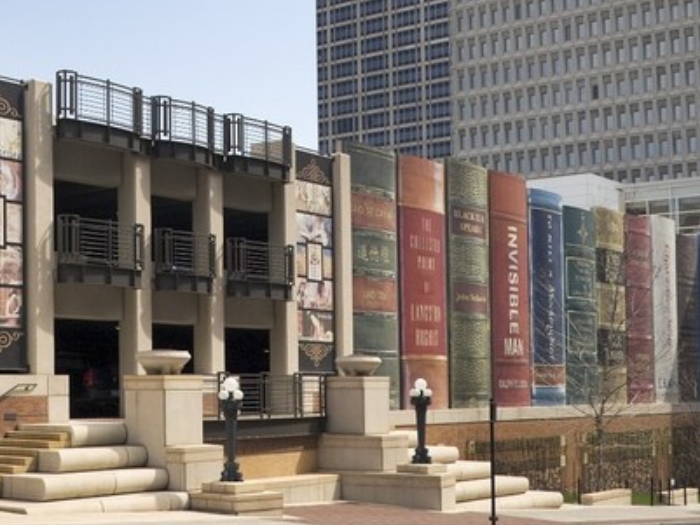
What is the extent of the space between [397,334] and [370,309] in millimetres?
1560

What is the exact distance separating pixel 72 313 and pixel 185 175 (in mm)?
5708

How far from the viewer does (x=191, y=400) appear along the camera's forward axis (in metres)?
34.6

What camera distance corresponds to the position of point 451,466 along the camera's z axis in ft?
139

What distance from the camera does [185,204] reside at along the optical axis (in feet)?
152

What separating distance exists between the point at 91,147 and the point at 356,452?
10748mm

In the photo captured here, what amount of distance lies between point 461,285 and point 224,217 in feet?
31.4

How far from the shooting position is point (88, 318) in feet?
125

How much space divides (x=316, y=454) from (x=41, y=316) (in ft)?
29.8

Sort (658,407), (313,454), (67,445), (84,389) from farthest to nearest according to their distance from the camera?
1. (658,407)
2. (84,389)
3. (313,454)
4. (67,445)

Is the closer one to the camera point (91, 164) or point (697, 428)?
point (91, 164)

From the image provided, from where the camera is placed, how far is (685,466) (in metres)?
67.0

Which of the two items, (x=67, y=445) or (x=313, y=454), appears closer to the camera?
(x=67, y=445)

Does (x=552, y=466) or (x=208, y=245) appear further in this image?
(x=552, y=466)

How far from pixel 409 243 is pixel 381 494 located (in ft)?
40.7

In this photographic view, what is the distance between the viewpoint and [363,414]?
1592 inches

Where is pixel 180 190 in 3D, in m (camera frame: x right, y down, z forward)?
(-4.71, -1.99, 41.15)

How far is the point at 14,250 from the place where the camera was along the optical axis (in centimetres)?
3546

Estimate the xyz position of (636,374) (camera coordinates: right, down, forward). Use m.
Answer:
(12.10, 4.70, 64.28)

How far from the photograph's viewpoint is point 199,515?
32.3 metres

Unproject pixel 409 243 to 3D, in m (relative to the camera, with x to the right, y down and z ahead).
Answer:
(1.96, -0.64, 49.51)

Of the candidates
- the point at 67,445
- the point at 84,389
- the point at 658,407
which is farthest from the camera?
the point at 658,407

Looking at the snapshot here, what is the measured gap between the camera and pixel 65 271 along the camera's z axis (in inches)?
1434
